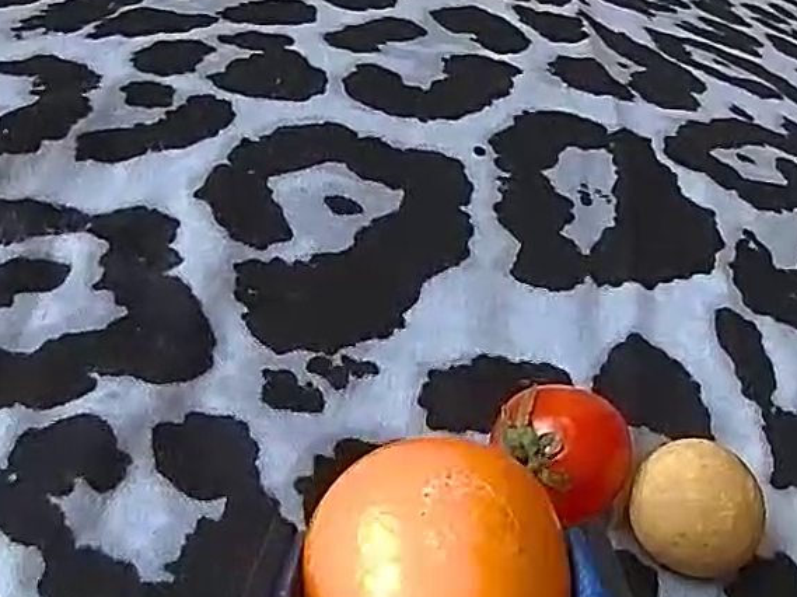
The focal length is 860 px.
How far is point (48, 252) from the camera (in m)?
0.19
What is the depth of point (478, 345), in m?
0.19
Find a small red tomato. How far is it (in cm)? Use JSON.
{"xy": [566, 435], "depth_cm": 15.5}
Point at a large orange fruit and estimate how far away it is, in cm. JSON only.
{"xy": [433, 548], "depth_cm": 10.2}
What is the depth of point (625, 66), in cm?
30.7
